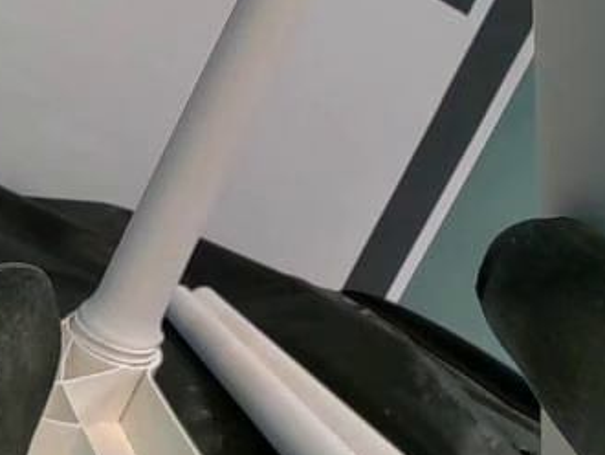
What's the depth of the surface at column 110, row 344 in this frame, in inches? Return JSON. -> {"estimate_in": 12.3}
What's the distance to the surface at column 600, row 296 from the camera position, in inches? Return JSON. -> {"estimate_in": 3.3}
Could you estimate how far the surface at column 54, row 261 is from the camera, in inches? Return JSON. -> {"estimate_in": 20.5}
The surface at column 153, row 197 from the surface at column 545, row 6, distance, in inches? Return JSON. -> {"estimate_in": 9.4}
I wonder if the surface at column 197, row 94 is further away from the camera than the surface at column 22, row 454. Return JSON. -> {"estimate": true}
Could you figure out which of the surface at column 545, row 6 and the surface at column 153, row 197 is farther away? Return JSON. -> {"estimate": "surface at column 153, row 197"}
